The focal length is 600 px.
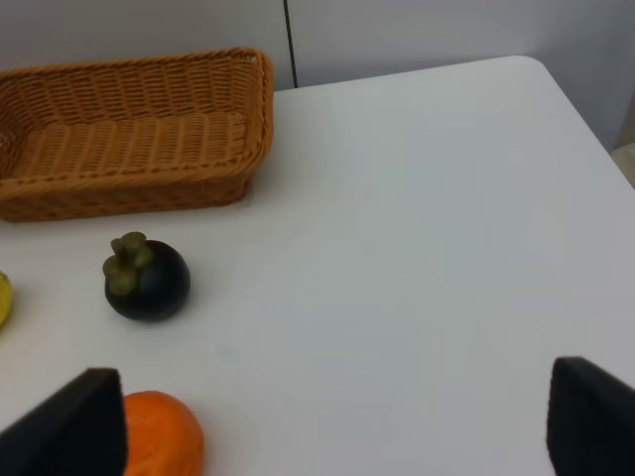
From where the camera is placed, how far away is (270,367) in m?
0.44

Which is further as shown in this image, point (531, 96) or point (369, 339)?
point (531, 96)

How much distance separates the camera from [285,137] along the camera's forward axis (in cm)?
63.3

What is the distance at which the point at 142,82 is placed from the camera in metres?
0.64

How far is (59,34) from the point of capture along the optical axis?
0.67m

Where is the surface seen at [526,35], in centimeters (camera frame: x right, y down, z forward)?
(24.6, -24.2, 70.5)

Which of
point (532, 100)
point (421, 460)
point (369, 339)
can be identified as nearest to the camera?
point (421, 460)

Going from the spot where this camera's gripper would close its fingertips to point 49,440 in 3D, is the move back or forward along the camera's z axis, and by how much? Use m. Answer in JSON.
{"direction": "back", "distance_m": 0.029}

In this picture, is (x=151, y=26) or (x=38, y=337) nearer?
(x=38, y=337)

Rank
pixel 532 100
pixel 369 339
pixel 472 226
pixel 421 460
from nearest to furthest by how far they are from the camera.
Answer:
pixel 421 460, pixel 369 339, pixel 472 226, pixel 532 100

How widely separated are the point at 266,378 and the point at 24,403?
17.6 cm

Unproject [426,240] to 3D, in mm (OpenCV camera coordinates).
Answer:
(95, -1, 514)

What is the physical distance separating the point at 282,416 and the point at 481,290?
0.18 metres

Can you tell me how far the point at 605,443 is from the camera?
9.8 centimetres

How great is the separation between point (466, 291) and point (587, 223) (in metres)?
0.13

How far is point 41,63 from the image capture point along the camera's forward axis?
2.274ft

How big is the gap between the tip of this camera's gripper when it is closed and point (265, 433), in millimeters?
304

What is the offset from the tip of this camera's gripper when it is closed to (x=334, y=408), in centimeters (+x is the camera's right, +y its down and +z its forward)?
(0.9, 8.4, 29.4)

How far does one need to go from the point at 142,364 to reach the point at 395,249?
0.22 meters

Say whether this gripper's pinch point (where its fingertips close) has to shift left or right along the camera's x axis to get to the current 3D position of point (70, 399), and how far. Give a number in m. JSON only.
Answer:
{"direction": "left", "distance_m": 0.046}

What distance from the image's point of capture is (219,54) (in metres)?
0.62

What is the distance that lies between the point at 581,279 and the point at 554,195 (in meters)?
0.10

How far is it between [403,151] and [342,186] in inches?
3.11

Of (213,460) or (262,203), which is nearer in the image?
(213,460)

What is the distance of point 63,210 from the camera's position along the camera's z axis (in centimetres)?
55.0

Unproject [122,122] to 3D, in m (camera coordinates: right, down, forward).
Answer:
(-0.212, -0.132, 0.663)

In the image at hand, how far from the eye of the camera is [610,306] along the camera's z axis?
45.1 centimetres
